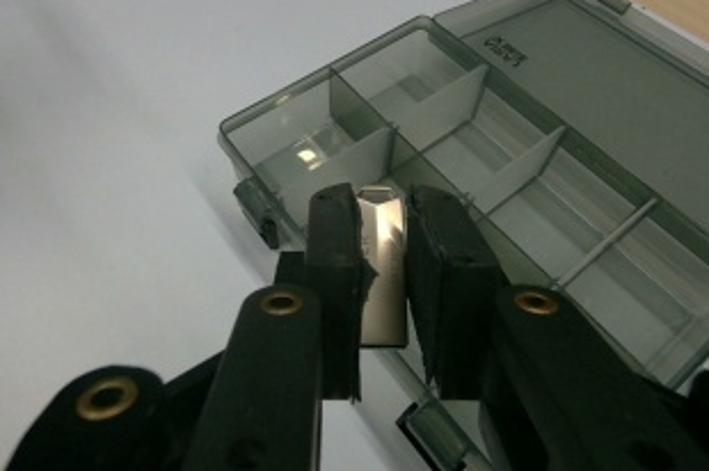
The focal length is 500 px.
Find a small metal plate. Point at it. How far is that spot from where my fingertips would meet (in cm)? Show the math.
Where the fingertips would meet: at (377, 224), depth ≈ 11.2 cm
Small metal plate: at (380, 266), depth ≈ 9.4 cm
Ahead = object depth - fingertip depth = 9.4 - 11.2 = -1.8 cm
Right of the fingertips ≈ -0.1 cm
Down from the fingertips ≈ 0.7 cm
Total distance = sqrt(ahead^2 + right^2 + down^2) = sqrt((-1.8)^2 + (-0.1)^2 + 0.7^2) = 1.9 cm
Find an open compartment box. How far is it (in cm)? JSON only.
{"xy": [586, 168], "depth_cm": 23.3}
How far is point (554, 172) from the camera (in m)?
0.254
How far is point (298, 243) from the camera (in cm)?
21.9
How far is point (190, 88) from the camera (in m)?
0.296
